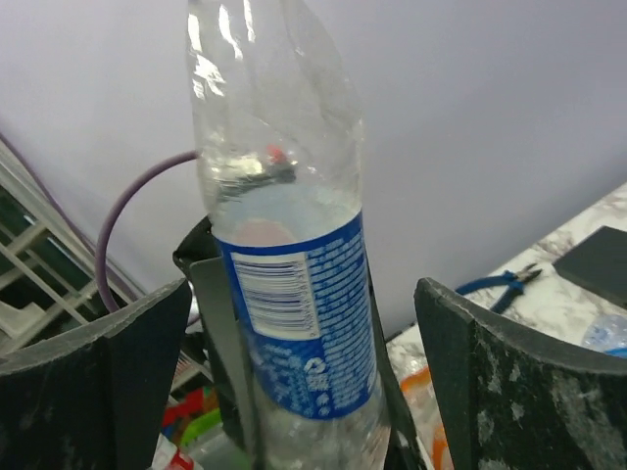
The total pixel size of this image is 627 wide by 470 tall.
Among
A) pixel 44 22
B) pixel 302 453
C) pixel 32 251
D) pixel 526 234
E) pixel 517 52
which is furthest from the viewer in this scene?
pixel 32 251

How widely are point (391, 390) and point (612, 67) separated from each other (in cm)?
76.2

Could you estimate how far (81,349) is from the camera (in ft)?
0.274

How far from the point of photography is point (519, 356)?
2.93 inches

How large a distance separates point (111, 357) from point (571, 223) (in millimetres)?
769

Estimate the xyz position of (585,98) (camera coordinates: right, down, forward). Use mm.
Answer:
(472, -245, 666)

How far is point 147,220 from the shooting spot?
0.677 metres

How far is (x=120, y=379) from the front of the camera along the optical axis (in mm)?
96

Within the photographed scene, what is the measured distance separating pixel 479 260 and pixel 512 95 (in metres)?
0.307

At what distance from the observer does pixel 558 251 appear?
64.2 centimetres

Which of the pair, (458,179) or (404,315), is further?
(404,315)

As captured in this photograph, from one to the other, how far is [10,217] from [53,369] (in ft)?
9.284

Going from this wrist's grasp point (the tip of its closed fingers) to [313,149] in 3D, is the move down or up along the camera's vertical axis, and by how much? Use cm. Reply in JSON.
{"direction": "up", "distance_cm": 5.0}

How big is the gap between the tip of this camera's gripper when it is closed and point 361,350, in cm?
3.4

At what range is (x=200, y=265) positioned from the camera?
22.8cm

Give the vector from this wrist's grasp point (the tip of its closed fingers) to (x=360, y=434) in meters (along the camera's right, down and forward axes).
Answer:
(0.024, 0.061, 0.007)

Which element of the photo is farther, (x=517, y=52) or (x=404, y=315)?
(x=404, y=315)

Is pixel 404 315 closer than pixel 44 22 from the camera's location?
No

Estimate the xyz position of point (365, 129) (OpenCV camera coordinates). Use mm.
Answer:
(85, -188, 666)

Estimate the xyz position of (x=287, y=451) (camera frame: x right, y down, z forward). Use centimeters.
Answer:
(-1.2, 8.8, 15.7)

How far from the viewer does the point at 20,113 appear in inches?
23.56

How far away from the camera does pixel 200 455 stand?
771mm

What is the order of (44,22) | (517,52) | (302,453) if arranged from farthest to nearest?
(517,52), (44,22), (302,453)

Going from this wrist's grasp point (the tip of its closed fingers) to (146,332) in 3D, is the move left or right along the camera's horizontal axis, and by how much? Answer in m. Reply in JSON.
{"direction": "left", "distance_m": 0.044}

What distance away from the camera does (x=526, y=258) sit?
0.681 m

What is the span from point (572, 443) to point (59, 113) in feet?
2.427

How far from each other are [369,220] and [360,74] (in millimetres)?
255
